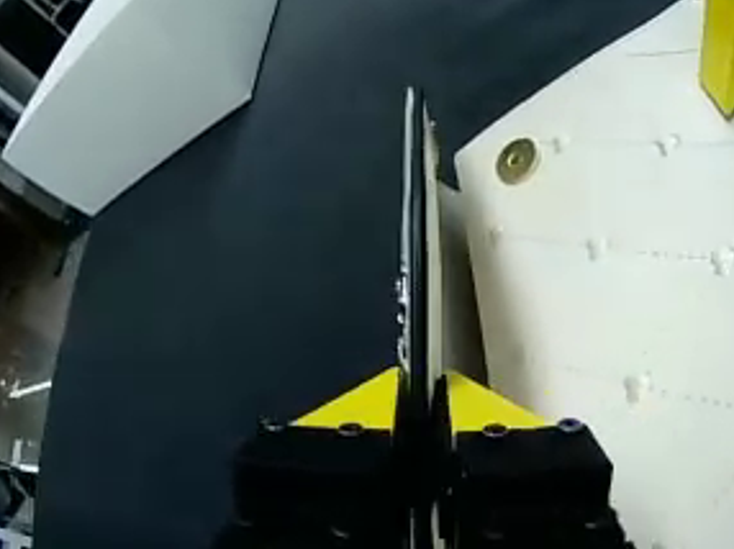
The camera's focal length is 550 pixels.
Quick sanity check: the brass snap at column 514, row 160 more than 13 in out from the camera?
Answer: no
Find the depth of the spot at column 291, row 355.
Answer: 11.8 in
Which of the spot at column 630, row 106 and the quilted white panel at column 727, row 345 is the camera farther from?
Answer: the spot at column 630, row 106
